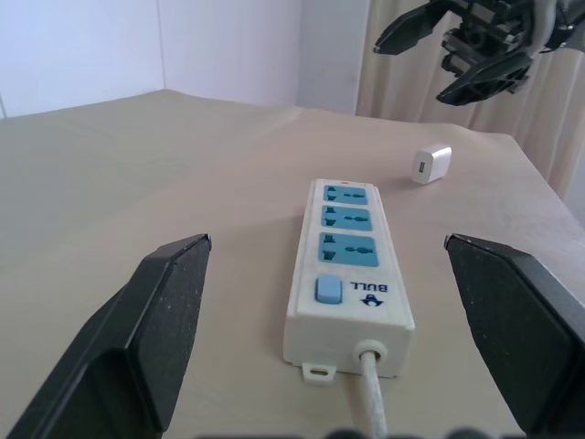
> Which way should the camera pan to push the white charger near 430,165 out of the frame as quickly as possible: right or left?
left
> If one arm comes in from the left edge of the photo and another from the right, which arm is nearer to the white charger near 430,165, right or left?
right
